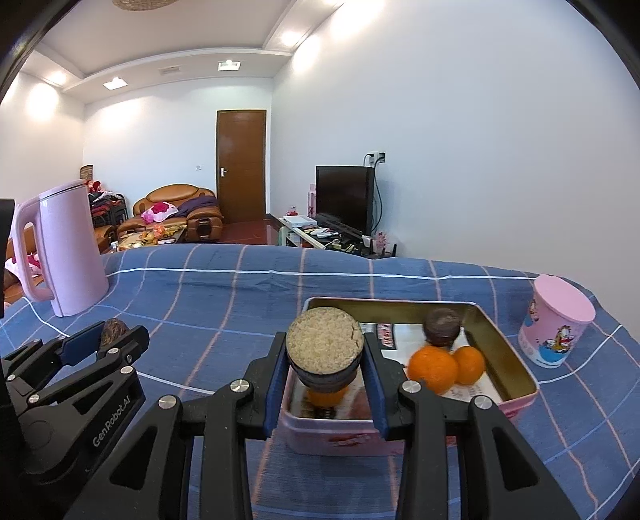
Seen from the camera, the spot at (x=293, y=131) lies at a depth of 110.0 inches.
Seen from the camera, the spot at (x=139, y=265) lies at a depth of 13.4 inches.
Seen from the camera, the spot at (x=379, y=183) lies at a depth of 61.3 inches.
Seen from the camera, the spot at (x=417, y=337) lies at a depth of 10.3 inches.
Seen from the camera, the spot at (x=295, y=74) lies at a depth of 99.8 inches.
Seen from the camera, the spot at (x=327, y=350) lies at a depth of 3.9 inches.
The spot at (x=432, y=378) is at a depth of 6.9 inches.
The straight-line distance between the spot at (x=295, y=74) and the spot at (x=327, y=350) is 146.9 inches.
